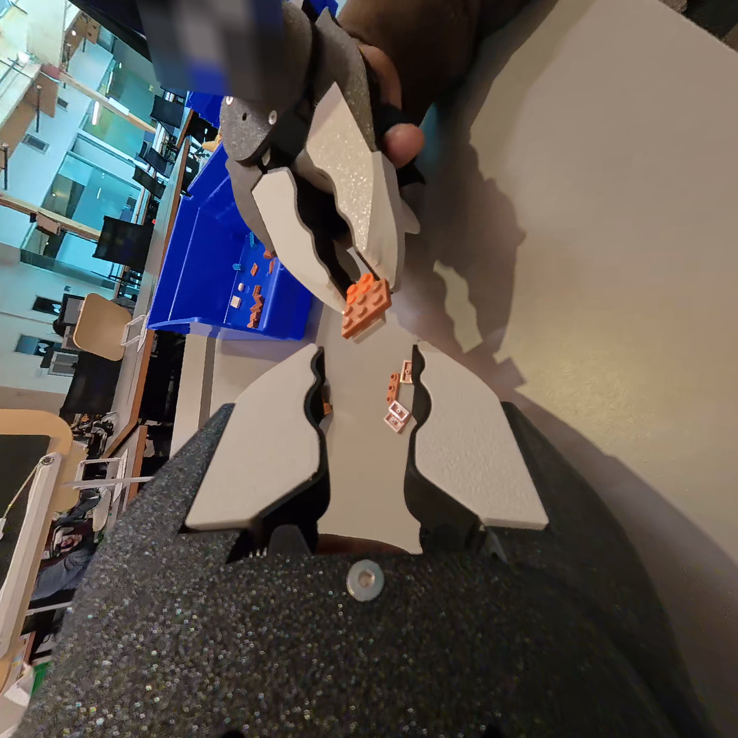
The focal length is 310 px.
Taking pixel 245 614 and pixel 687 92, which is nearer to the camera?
pixel 245 614

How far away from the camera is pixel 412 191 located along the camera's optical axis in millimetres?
255

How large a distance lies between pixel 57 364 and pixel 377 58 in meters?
3.86

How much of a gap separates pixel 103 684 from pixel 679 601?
0.16 m

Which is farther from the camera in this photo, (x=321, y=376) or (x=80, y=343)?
(x=80, y=343)

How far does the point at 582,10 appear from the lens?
0.18 meters

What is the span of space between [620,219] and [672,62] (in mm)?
75

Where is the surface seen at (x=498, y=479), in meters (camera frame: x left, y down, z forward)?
(-0.029, 0.025, 0.070)

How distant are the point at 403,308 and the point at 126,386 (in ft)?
6.99

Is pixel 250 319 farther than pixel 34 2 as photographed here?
No

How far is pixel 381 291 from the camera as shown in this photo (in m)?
0.12

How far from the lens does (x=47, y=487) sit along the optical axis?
1.301 ft

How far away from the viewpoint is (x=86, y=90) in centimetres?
480.0

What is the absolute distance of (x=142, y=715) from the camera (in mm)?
38

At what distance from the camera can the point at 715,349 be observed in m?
0.11

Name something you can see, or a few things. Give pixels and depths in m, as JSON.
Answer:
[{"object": "brown plate", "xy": [365, 309], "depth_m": 0.119}, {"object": "blue bin", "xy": [207, 255], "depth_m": 0.498}, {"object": "desk", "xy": [599, 279], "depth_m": 0.145}]

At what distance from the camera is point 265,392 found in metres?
0.10

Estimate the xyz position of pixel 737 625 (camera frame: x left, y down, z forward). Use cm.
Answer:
(-11.6, 8.1, 9.7)
